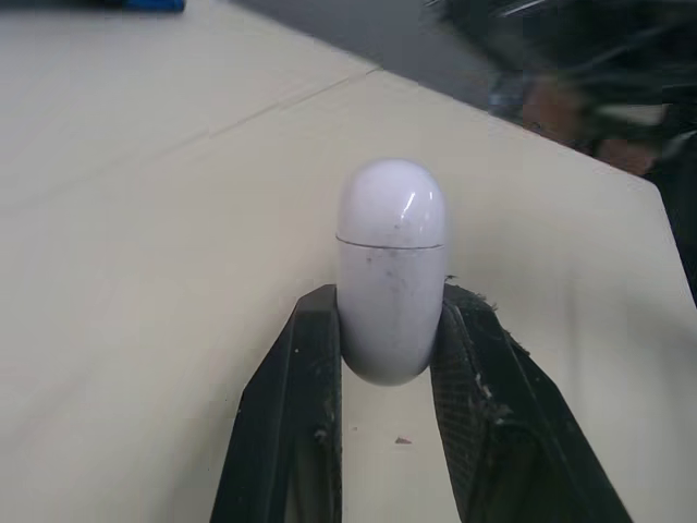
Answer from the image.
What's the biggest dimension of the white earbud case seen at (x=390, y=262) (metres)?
Approx. 0.042 metres

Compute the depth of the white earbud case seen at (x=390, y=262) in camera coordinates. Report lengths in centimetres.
Approx. 7.1 centimetres

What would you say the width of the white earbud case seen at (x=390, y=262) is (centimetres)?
Approx. 2.0 centimetres

